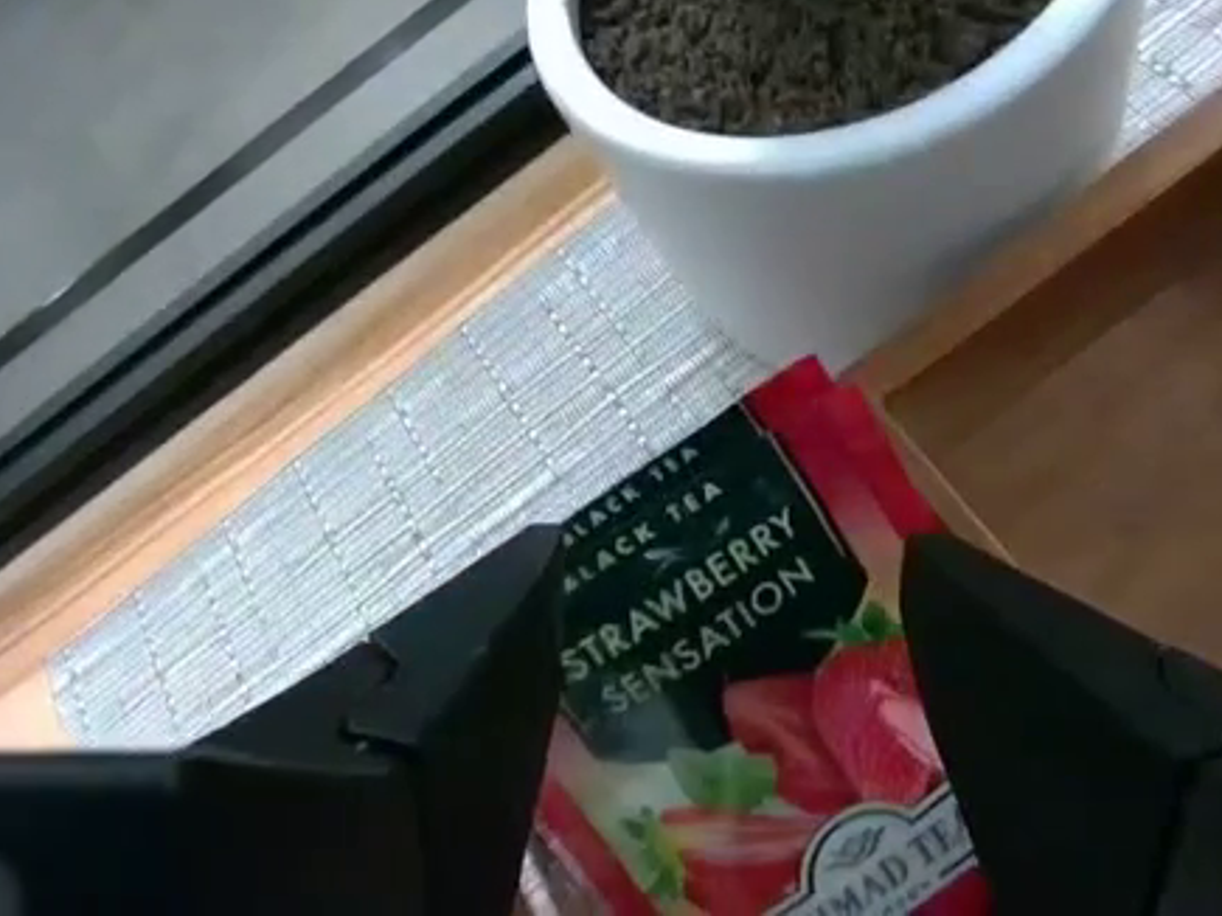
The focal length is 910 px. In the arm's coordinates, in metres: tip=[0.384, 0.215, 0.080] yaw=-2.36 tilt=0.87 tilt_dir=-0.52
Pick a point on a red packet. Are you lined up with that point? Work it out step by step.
Red packet: pixel (751, 650)
Going straight down, the gripper lands at: (767, 597)
Gap right in the picture ~ -0.002 m
Gap up in the picture ~ -0.006 m
Picture right, in the arm's axes = (cos(yaw), sin(yaw)) = (cos(-2.36), sin(-2.36)) = (-0.710, -0.704)
Picture up, in the arm's axes = (-sin(yaw), cos(yaw)) = (0.704, -0.710)
Move = gap right * picture right + gap up * picture up = -0.002 * (-0.710, -0.704) + (-0.006) * (0.704, -0.710) = (-0.003, 0.006) m
Goal = tip + move = (0.384, 0.215) + (-0.003, 0.006) = (0.381, 0.221) m
Length of the move = sqrt((-0.003)**2 + 0.006**2) = 0.007 m
Lined up (within 0.02 m)? 0.007 < 0.02, so yes
